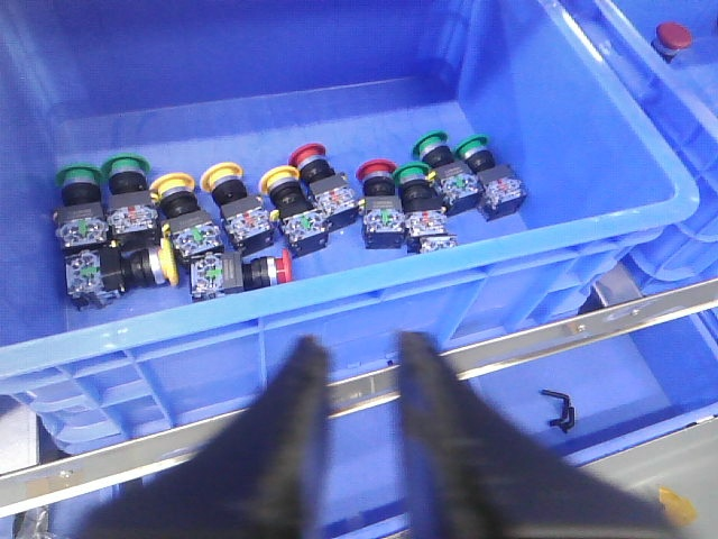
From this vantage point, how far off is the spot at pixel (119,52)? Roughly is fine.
0.47 m
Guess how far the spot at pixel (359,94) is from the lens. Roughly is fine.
0.58 m
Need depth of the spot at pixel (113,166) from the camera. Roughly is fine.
0.46 m
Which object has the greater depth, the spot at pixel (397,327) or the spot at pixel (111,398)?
the spot at pixel (397,327)
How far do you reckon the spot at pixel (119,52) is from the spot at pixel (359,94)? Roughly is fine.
0.23 m
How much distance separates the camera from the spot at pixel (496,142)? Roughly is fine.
0.53 m
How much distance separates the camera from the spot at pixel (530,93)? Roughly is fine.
0.47 m
